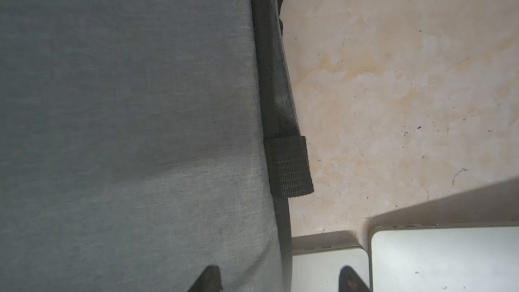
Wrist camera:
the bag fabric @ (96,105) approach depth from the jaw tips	4.3 cm
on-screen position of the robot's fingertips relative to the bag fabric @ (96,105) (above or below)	Below
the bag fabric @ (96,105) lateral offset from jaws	Left 8.3 cm
